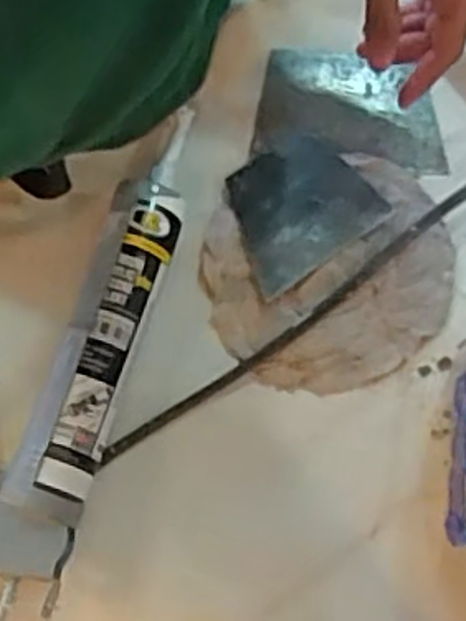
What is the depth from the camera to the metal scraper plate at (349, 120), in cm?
70.7
